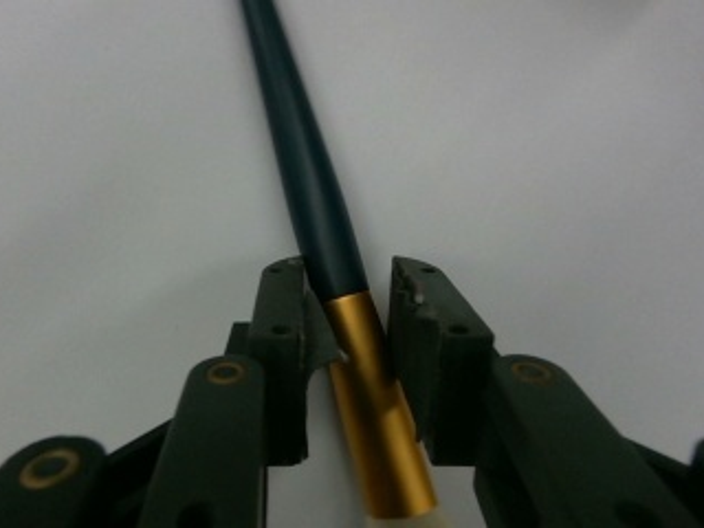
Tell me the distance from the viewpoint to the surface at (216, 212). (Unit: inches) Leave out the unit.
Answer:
4.5
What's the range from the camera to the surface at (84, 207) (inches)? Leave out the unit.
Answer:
4.4
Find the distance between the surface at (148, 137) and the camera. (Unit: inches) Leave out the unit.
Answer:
4.5
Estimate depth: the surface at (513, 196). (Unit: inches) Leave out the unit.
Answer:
4.7
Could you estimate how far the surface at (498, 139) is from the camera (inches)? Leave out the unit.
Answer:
4.8
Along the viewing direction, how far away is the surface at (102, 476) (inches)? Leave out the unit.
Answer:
2.1
